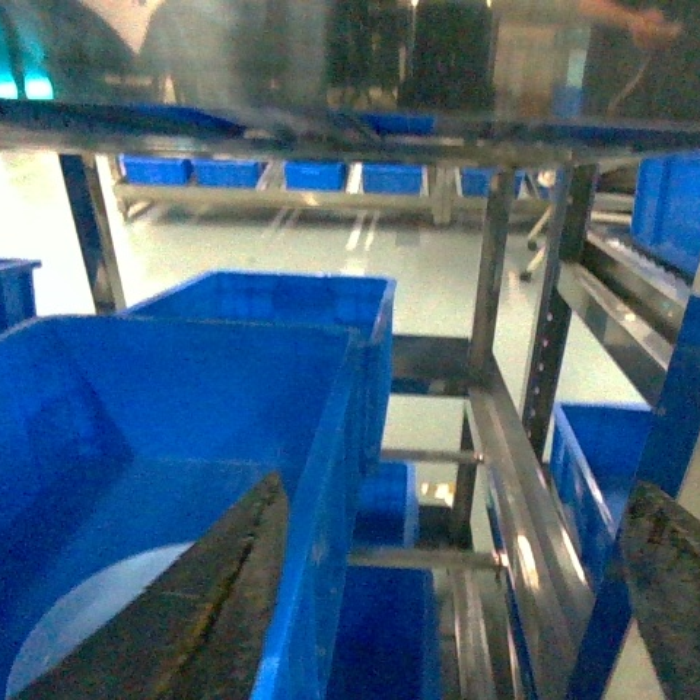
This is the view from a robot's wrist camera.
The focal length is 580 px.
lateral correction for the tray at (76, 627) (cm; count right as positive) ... -25.0
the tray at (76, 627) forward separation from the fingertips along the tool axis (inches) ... 7.5
